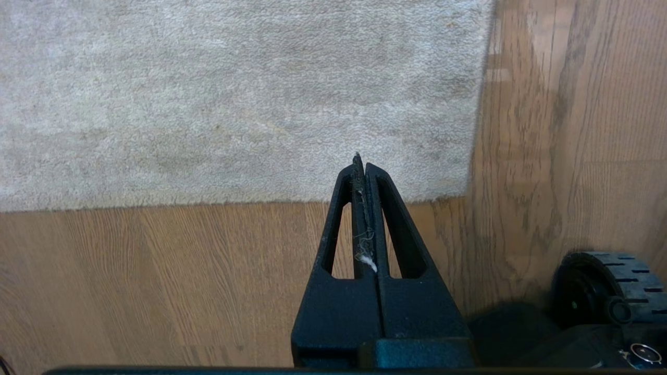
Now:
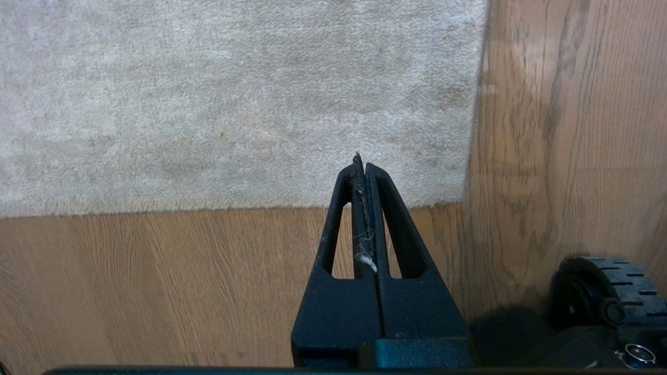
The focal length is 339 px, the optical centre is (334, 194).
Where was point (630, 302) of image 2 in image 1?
[635, 299]
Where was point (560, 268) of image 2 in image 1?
[563, 262]
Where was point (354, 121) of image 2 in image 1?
[354, 113]
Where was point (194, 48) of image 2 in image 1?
[186, 36]
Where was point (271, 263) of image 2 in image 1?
[269, 257]
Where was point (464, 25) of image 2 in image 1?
[469, 12]
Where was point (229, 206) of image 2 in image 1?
[226, 200]
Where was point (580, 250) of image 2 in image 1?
[584, 244]
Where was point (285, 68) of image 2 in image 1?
[282, 58]
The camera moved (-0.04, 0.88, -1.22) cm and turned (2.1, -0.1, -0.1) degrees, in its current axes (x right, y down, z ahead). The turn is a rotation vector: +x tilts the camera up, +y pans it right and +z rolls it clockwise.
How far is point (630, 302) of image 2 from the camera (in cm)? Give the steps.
In image 1: (635, 299)
Lens distortion: small
Corrected for the turn = (635, 299) rotated by (-2.1, 0.1, 0.1) degrees = (640, 313)
Parallax in y = 313 - 302 = 11 px
Pixels from centre = 313 - 194 = 119 px
Depth = (focal length · move down - pixels from centre · move ahead) / parallax = (339 · 0.88 - 119 · (-1.22)) / 11 = (298.32 - (-145.18)) / 11 = 443.5 / 11 = 40.3 cm
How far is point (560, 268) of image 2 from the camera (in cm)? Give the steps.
In image 1: (563, 262)
Lens distortion: small
Corrected for the turn = (563, 262) rotated by (-2.1, 0.1, 0.1) degrees = (566, 276)
Parallax in y = 276 - 268 = 8 px, too small to triangulate
Depth by eye ≈ 51.4 cm
